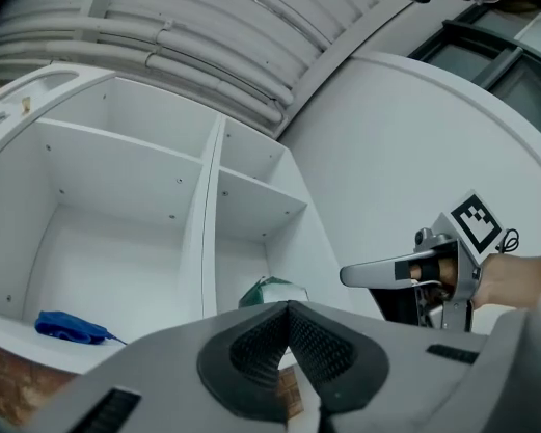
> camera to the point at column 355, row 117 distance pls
752 millimeters
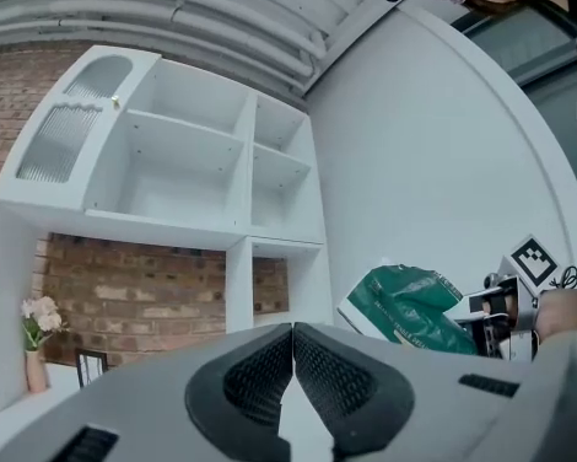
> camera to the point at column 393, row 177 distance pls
766 millimeters
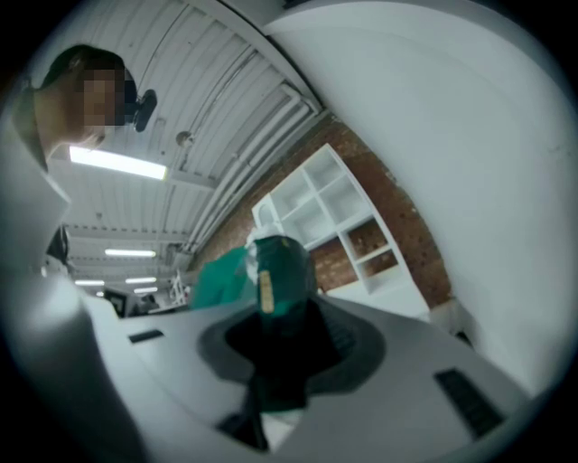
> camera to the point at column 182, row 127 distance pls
1135 millimeters
